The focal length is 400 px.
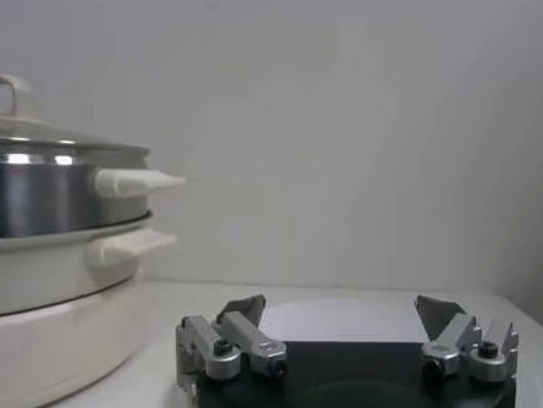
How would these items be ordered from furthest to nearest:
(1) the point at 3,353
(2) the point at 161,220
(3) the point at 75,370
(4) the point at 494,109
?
(2) the point at 161,220 > (4) the point at 494,109 > (3) the point at 75,370 > (1) the point at 3,353

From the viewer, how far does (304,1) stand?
0.65 metres

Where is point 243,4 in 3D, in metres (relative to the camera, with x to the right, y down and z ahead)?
(-0.043, -0.323, 0.661)

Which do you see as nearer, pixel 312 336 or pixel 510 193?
pixel 312 336

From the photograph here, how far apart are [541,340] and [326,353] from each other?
1.470ft

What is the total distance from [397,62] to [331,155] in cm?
18.5

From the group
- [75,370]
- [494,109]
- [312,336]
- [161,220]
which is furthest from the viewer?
[161,220]

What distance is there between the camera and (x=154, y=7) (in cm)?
68.4

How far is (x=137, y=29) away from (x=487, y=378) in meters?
0.72

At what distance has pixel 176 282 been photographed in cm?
71.9

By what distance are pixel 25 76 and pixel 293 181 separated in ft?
1.60

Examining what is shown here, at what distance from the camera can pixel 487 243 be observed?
644 millimetres

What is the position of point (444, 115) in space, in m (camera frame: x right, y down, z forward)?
(0.287, -0.147, 0.631)

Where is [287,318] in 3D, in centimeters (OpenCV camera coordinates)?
(2.1, 14.0, 48.9)

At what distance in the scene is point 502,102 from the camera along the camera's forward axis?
61.5 cm

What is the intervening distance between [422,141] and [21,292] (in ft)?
1.86

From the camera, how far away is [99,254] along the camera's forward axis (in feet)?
1.18

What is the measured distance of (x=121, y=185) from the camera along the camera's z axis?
0.36m

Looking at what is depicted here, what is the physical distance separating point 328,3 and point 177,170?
1.223 feet

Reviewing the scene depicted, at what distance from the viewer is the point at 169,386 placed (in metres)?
0.39

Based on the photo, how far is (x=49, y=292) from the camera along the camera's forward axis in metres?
0.34

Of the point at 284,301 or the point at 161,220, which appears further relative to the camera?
the point at 161,220
